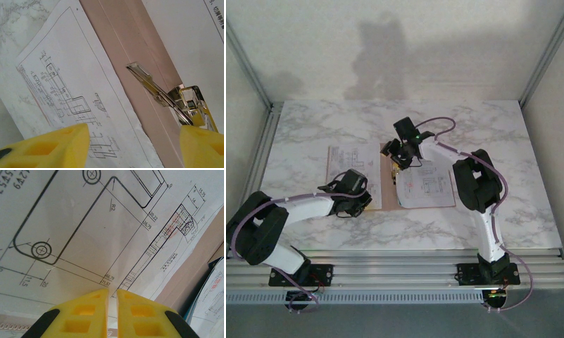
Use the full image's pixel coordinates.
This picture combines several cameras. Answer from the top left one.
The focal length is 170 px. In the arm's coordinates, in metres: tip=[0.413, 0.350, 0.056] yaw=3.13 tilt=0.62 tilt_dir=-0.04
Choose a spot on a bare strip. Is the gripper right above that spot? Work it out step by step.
Bare strip: at (126, 46)
Spot straight below the gripper: (166, 100)
Offset right in the picture ≈ -0.034 m
Offset up in the picture ≈ 0.036 m
Picture right, in the arm's axes = (cos(yaw), sin(yaw)) = (cos(3.13), sin(3.13)) = (-1.000, 0.012)
Picture up, in the arm's axes = (-sin(yaw), cos(yaw)) = (-0.012, -1.000)
Move = offset right × picture right + offset up × picture up = -0.034 × (-1.000, 0.012) + 0.036 × (-0.012, -1.000) = (0.034, -0.036) m
New position = tip + move = (0.413, 0.350) + (0.034, -0.036) = (0.447, 0.314) m
Length of the move = √(0.034² + (-0.036)²) = 0.050 m
Lined up (within 0.02 m)? 0.050 ≥ 0.02, so no
